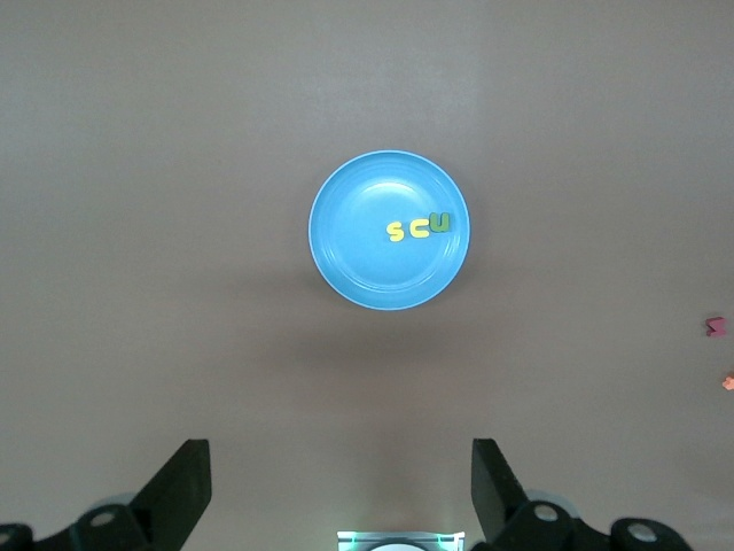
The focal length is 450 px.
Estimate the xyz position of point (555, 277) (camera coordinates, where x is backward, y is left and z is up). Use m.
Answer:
(-0.584, -0.244, 0.004)

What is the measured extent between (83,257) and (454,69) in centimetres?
52.9

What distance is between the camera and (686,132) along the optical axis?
1.773 feet

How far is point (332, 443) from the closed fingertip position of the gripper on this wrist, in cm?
51.0

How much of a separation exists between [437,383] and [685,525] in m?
0.451

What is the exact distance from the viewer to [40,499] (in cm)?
66.5

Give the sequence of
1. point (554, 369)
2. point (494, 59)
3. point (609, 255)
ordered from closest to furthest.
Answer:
point (494, 59) → point (609, 255) → point (554, 369)

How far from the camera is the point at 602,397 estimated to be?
0.624 metres

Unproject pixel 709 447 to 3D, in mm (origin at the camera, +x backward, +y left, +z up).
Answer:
(-641, -493, -242)

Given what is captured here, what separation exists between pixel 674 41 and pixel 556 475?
0.590m

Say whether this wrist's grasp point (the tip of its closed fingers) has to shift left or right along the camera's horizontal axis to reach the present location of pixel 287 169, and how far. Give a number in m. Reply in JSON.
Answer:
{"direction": "left", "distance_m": 0.093}

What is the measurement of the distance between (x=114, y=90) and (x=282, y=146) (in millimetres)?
212

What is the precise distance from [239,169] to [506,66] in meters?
0.346

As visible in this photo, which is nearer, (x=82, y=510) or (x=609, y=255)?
(x=609, y=255)

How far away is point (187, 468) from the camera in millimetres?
131

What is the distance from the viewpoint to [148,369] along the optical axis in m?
0.616

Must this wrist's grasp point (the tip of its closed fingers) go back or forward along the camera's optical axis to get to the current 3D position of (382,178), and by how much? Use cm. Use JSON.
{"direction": "forward", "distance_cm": 38.6}

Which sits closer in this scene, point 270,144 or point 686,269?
point 270,144

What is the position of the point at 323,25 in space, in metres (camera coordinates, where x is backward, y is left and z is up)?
(-0.514, 0.054, 0.296)

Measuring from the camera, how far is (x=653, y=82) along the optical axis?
52.7 centimetres

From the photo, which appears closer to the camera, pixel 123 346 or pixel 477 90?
pixel 477 90

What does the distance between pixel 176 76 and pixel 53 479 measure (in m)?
0.605

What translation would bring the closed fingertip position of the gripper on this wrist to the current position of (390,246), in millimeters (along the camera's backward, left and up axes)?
(-405, -36, 106)

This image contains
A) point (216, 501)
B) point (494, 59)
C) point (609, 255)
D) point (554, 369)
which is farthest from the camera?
point (216, 501)

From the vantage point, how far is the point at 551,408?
24.72 inches

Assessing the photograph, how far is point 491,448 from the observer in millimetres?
139

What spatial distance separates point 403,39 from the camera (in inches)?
20.37
